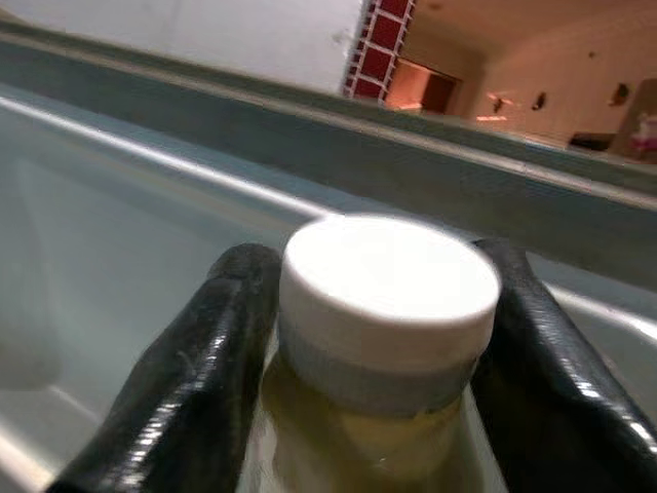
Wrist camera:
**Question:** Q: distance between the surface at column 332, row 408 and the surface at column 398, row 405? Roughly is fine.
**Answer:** 1 cm

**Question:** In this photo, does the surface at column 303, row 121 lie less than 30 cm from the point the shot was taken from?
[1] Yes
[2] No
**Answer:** 1

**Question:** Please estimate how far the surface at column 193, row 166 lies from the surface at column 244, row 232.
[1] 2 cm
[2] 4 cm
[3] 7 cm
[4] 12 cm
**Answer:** 2

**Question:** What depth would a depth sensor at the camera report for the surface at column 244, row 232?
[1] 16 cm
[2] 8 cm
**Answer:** 1

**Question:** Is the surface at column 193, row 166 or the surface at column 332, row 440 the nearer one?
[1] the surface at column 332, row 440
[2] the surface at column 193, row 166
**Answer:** 1

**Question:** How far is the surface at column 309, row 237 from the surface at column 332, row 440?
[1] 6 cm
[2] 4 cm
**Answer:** 2

